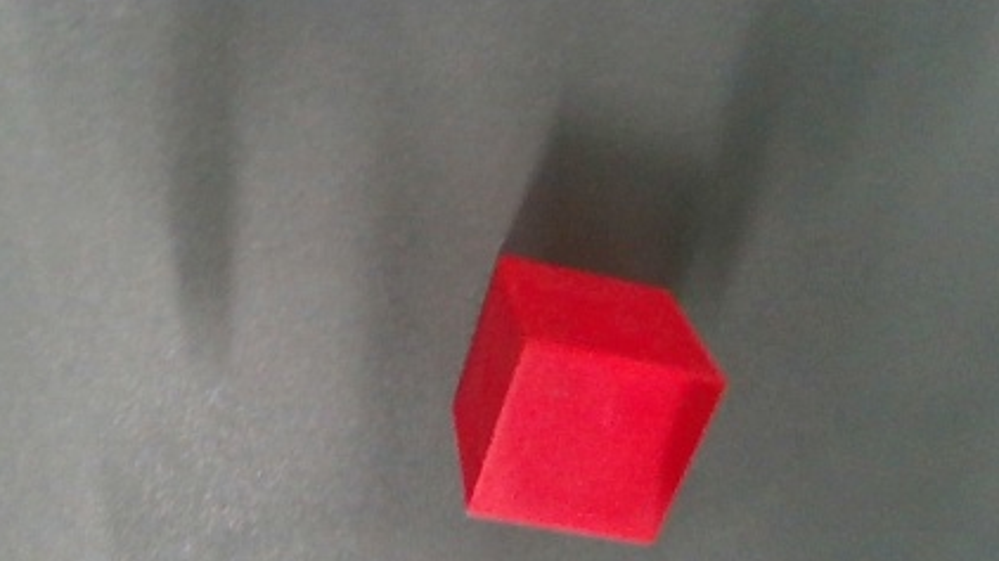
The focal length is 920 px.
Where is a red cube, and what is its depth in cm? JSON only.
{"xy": [588, 394], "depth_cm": 14.3}
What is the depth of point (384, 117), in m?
0.156
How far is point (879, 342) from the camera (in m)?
0.183
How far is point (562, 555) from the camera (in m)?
0.207
